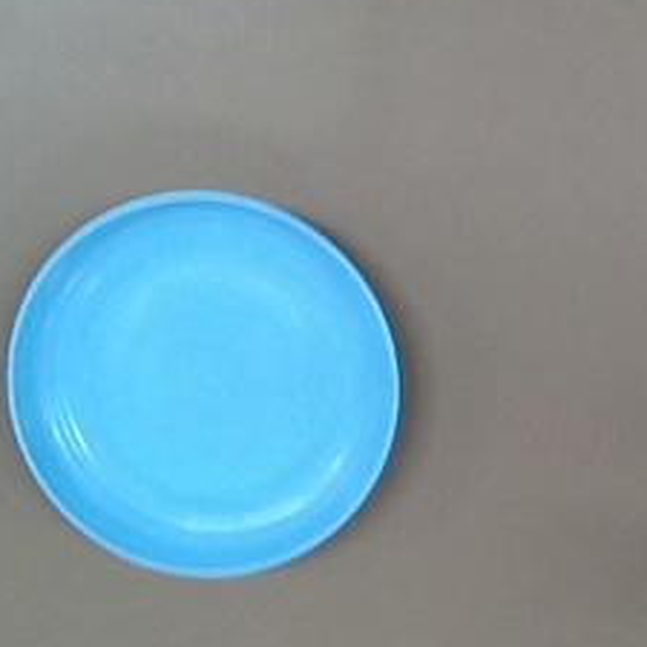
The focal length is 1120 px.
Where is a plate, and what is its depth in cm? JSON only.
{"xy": [202, 355], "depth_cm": 57.4}
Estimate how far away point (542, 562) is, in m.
0.59
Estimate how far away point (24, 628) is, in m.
0.60
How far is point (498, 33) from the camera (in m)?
0.56
